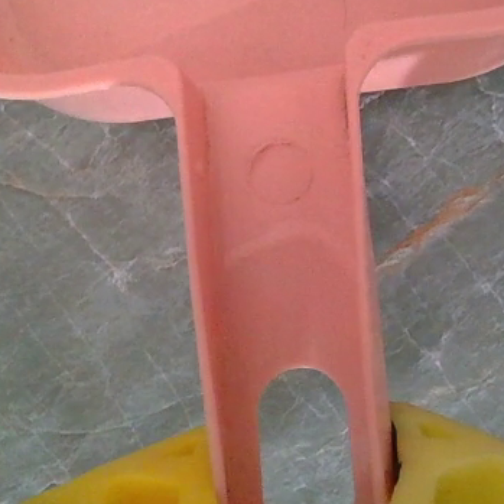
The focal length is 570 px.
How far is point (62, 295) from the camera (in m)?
0.140
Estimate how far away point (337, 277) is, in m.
0.082
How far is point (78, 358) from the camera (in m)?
0.141
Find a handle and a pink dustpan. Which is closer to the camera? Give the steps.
Handle: pixel (270, 146), depth ≈ 8.4 cm
Pink dustpan: pixel (236, 9), depth ≈ 11.6 cm
Comparison: 8.4 < 11.6
Closer: handle
